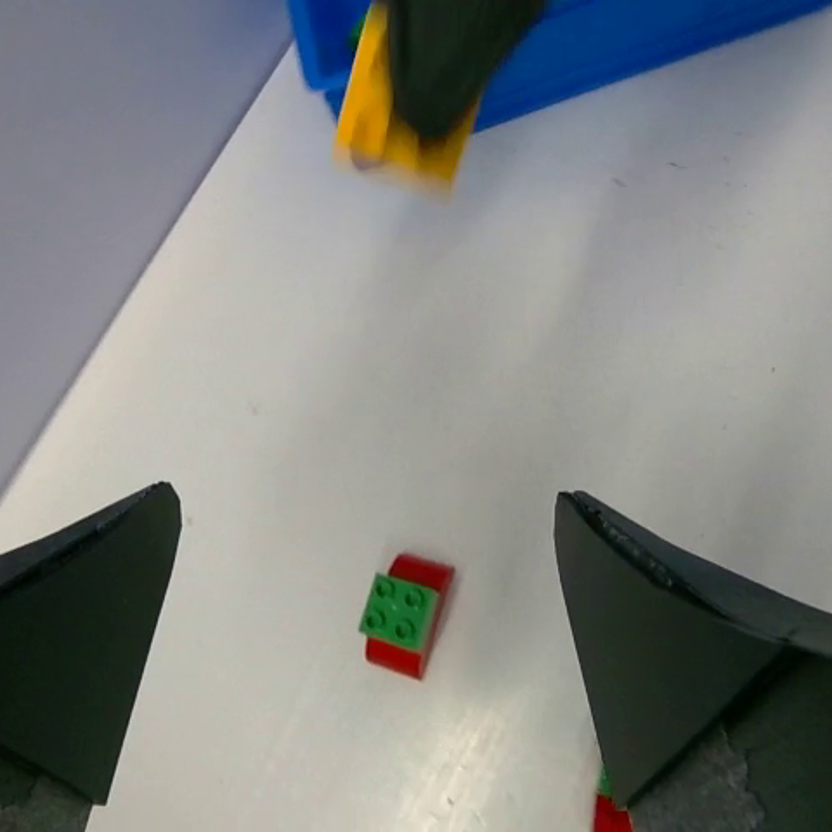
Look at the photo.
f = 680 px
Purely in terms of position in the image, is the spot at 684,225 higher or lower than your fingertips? higher
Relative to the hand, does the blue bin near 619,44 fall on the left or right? right
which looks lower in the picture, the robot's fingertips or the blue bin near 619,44 the robot's fingertips
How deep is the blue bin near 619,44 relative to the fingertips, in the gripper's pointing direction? 0.381 m
